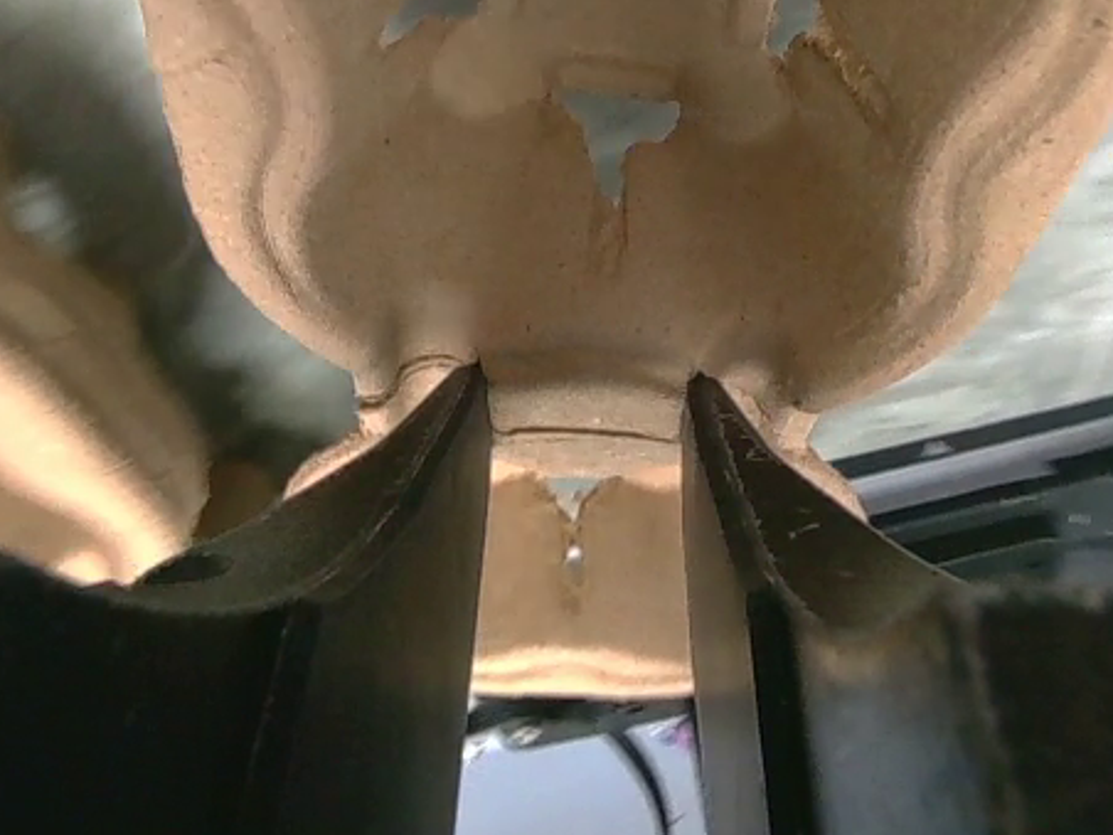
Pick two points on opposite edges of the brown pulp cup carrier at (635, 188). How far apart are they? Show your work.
Physical size: about 10.4 cm
Opposite edges: (185, 188), (1067, 188)
Apparent size = 1067 - 185 = 882 px
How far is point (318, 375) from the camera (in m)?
0.221
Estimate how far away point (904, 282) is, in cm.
12.7
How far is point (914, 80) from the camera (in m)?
0.116
